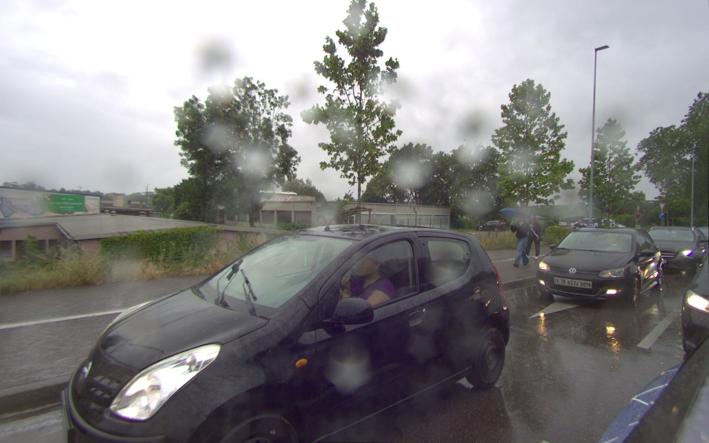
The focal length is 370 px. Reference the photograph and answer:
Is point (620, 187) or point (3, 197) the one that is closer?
point (620, 187)

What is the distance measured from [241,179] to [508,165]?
1016 inches

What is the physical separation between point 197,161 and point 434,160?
165ft

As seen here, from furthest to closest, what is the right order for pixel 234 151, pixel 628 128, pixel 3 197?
pixel 3 197 → pixel 234 151 → pixel 628 128

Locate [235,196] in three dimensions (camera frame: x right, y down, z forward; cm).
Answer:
(-990, -172, 3161)

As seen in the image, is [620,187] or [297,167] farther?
[297,167]

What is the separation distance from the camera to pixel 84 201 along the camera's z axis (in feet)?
153

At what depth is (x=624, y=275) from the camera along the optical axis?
6.50m

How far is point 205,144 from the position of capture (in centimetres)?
2941

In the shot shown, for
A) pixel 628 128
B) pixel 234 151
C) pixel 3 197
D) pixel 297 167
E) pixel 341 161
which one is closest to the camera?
pixel 341 161

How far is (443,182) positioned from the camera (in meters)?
70.4

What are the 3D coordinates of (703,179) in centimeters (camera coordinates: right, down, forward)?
(4653, -473, 4823)

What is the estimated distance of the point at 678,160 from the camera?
4770cm

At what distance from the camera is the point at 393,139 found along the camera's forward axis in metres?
12.4

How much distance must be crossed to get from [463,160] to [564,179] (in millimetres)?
45480

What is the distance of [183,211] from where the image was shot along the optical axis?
5629 cm

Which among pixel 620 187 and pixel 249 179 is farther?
pixel 249 179

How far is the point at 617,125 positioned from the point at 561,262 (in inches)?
1064

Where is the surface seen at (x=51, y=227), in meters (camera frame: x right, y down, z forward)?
(-24.66, 0.84, 30.35)

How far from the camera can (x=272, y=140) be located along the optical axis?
39459mm

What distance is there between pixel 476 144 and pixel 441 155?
22.6 feet

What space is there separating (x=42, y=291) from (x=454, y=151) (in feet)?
219

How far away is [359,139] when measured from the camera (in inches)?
434
